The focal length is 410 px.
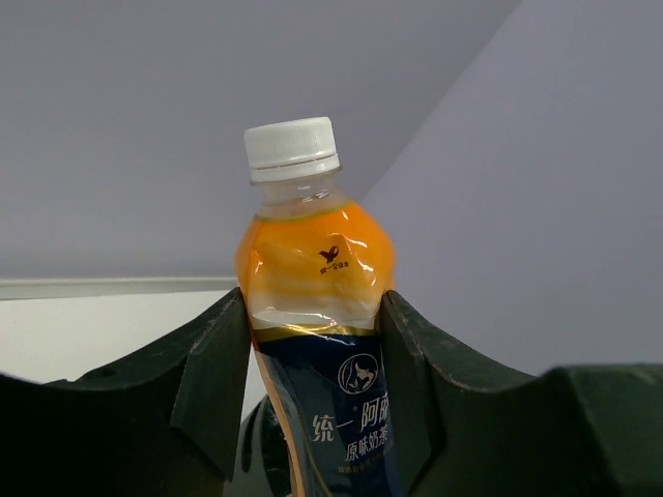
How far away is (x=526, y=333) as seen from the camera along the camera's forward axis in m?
0.55

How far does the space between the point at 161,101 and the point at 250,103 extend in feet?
0.34

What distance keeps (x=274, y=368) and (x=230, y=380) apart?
28 mm

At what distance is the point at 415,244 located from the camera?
2.257 feet

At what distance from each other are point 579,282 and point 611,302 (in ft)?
0.14

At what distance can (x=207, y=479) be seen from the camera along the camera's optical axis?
88 millimetres

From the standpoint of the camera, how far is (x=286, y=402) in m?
0.14

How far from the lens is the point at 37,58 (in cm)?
37.0

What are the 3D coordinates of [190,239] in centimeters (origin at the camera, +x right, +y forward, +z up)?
(-23.3, 65.4, 2.4)

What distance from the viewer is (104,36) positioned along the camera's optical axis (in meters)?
0.38

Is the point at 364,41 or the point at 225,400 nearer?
the point at 225,400

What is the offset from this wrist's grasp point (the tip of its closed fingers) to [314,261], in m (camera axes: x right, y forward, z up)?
(0.000, -0.023, 0.014)

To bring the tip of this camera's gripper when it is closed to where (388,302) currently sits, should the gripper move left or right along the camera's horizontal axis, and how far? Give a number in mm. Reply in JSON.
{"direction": "right", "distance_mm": 23}

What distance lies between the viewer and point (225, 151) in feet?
1.79

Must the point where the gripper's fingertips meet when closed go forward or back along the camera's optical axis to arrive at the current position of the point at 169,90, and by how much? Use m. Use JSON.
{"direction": "forward", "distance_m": 0.298}

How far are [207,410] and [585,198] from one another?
546mm

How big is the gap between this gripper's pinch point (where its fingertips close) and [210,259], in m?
0.61

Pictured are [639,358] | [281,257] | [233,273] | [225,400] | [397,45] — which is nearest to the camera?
[225,400]

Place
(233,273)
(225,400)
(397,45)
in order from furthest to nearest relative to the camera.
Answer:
(233,273)
(397,45)
(225,400)

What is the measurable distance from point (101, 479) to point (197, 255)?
2.201 feet

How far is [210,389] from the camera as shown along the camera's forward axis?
0.298 ft

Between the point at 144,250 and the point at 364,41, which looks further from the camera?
the point at 144,250

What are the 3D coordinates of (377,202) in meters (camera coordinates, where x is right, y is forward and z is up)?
(0.080, 0.756, 0.097)

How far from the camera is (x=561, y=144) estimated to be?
0.52 metres

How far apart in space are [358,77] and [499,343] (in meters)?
0.42

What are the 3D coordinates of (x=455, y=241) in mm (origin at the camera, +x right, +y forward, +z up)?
(189, 633, 20)

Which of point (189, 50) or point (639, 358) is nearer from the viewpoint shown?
point (189, 50)
